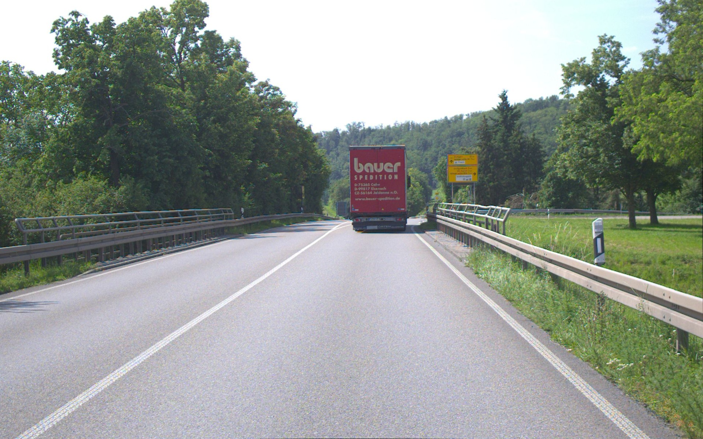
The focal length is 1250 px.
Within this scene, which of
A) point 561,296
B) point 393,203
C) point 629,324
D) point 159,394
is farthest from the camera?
point 393,203

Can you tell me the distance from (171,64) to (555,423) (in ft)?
169

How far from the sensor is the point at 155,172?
5922 centimetres

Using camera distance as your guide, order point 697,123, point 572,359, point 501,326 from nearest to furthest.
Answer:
point 572,359, point 501,326, point 697,123

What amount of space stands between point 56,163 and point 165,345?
4473cm

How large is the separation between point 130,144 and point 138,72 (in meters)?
4.43

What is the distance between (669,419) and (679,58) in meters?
58.5

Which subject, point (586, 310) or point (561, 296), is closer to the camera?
point (586, 310)

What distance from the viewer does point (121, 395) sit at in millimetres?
9715

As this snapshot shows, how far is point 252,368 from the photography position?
37.4ft

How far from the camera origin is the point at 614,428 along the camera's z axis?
8467 mm

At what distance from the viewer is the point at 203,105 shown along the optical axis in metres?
62.2

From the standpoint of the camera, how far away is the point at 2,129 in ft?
102

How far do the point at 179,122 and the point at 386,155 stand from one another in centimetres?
1204

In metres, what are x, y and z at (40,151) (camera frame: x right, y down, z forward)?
(-14.94, -3.05, 60.63)

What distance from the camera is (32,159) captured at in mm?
59611

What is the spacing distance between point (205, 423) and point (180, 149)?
50.3 metres

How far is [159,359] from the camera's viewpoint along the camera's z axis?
12.1 metres

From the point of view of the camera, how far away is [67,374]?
36.1ft

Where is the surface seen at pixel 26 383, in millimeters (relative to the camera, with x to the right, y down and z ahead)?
(-2703, 1403, 10501)

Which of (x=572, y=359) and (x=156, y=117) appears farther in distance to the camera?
(x=156, y=117)

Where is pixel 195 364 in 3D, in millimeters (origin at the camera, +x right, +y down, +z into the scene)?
(-1424, 1377, 11646)
